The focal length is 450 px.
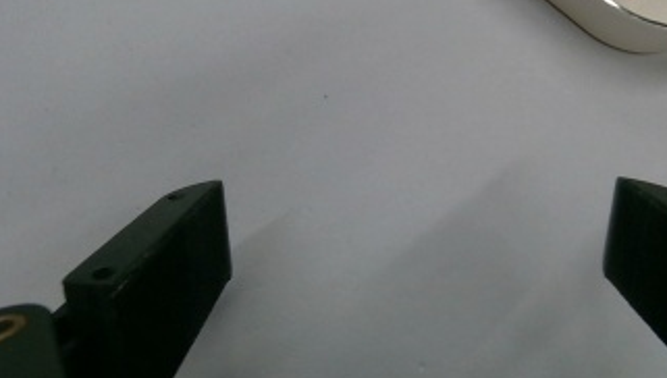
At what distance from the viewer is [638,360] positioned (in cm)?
10.5

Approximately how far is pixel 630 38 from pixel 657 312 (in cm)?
10.2

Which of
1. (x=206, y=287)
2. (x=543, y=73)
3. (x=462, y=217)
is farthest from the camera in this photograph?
(x=543, y=73)

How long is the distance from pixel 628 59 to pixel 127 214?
0.166m

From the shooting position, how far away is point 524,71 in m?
0.143

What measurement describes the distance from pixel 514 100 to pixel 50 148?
134mm

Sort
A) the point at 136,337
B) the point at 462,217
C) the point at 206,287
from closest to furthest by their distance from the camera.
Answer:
the point at 136,337
the point at 206,287
the point at 462,217

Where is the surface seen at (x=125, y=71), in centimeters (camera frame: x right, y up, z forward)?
(-6.1, 3.5, 13.7)

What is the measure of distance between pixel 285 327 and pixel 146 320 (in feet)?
0.149

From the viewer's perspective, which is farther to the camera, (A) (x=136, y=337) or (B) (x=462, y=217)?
(B) (x=462, y=217)

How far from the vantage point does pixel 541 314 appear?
0.360ft

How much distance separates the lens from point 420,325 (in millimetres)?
108

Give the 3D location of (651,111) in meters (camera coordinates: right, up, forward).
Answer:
(0.104, 0.026, 0.138)

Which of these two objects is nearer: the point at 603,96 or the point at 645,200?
the point at 645,200

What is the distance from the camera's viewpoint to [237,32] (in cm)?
14.6

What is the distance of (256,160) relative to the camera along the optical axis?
126 mm

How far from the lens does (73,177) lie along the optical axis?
0.122m

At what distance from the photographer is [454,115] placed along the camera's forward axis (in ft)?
0.442

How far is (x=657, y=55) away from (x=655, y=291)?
0.112m

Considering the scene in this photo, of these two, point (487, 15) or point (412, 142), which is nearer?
point (412, 142)

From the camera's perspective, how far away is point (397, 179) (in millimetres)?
125

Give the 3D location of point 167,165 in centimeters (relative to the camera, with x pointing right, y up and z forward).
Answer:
(-4.4, 0.7, 12.5)

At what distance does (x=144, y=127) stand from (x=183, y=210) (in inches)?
2.41
